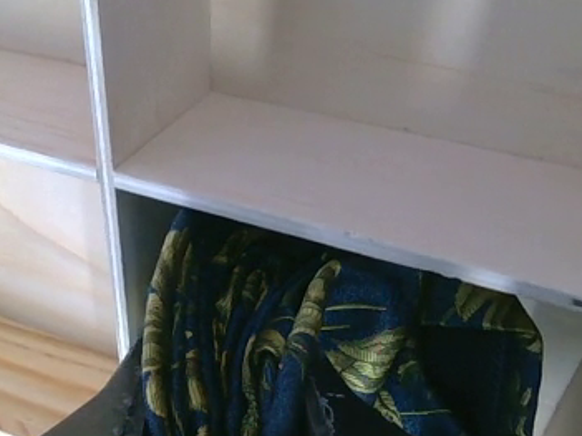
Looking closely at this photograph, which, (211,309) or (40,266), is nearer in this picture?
(211,309)

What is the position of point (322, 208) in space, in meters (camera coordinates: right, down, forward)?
(0.006, -0.002, 0.121)

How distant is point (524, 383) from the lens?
0.431ft

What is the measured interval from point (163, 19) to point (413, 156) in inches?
2.31

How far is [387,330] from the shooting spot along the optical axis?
137 mm

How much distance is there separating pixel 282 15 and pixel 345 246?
0.198 feet

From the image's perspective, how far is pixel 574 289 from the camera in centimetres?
10.6

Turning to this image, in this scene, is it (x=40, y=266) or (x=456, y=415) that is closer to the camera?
(x=456, y=415)

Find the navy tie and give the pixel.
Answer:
(236, 377)

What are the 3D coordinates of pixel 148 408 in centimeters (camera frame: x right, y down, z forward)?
(-2.3, 3.0, 10.0)

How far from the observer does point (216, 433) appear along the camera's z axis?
0.10m

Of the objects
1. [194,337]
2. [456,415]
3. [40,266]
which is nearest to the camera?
[194,337]

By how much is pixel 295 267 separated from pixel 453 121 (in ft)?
0.16

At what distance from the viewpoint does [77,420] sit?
9.5 centimetres

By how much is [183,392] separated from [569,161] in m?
0.09

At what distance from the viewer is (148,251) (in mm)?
148

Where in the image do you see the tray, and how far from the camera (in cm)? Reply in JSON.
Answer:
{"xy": [402, 194], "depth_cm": 12.7}

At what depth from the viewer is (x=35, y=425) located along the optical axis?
201mm

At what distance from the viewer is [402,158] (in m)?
0.14
